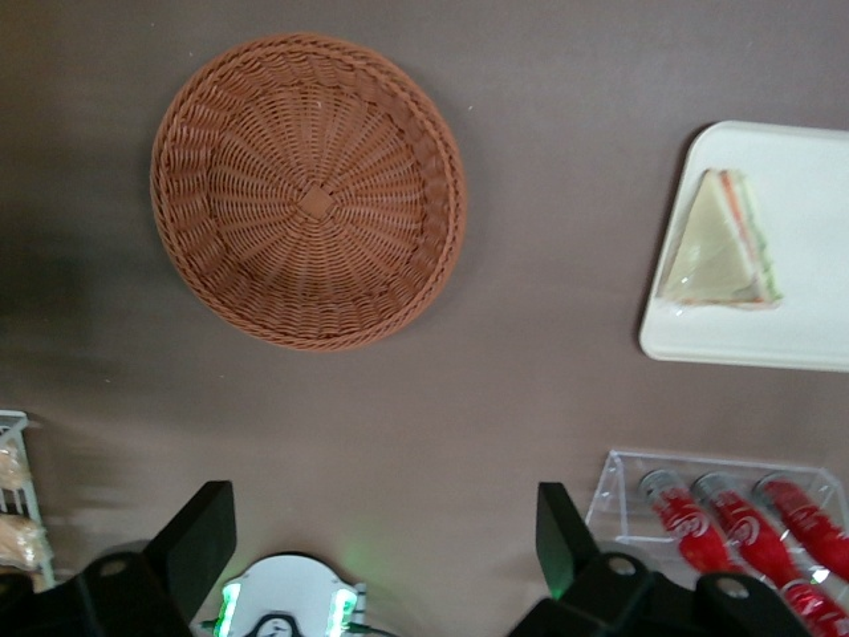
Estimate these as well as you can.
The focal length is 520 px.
Operator: Width of the basket at pixel [308, 185] please. Measure in inches. Number only.
Robot: 11.5
Operator: How far do you reckon the sandwich at pixel [720, 266] is from the tray at pixel [797, 166] (inches)? Number only.
Robot: 4.8
